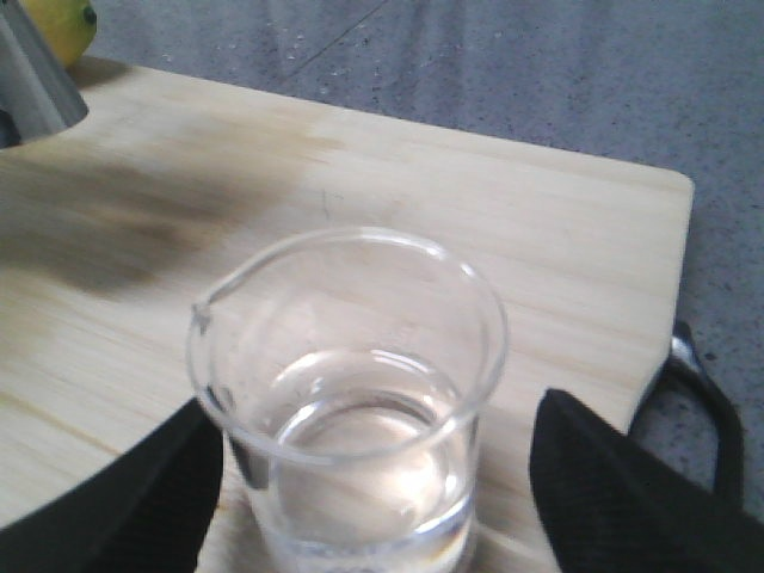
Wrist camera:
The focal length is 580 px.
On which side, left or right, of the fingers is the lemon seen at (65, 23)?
Left.
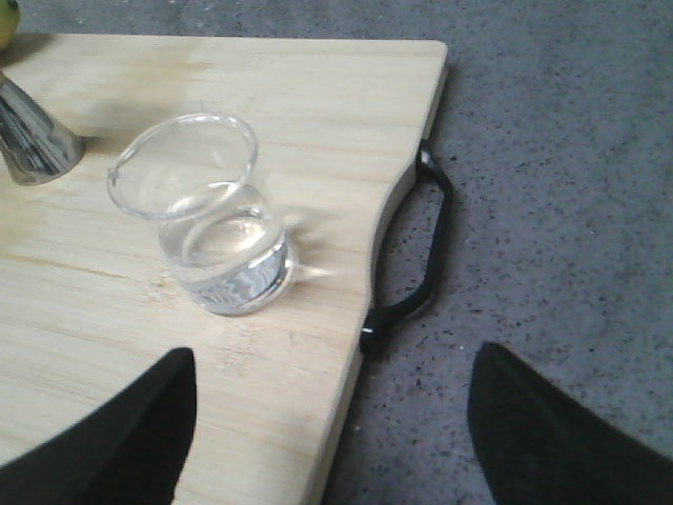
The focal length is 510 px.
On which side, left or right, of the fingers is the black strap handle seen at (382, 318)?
Right.
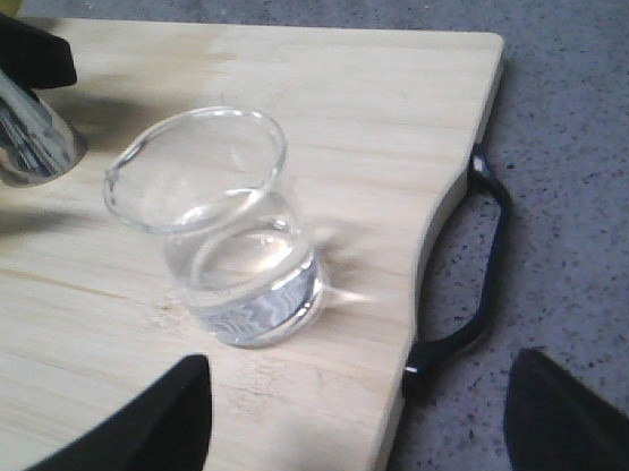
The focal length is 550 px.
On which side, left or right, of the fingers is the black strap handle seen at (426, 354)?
Right.
